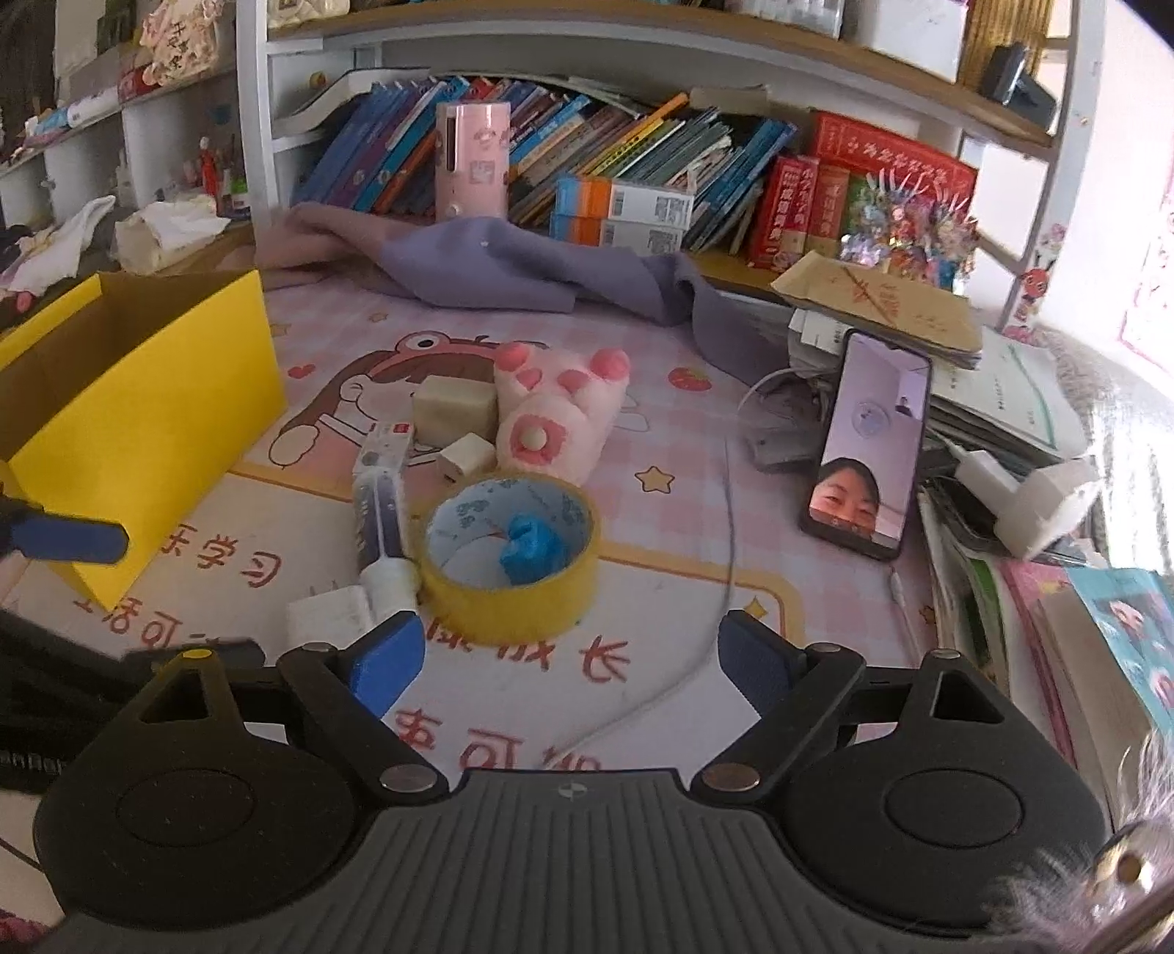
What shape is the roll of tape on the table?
The roll of tape is a round ring with an open middle.
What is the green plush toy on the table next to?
The plush is pink, not green.
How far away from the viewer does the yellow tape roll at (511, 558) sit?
around 256 mm
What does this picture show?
A gripper faces a cluttered desk with various small items, papers and a phone, with a shelf of books behind.
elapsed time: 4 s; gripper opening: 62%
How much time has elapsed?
The elapsed time is 4 s.
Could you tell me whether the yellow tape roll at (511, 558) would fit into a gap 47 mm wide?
nope
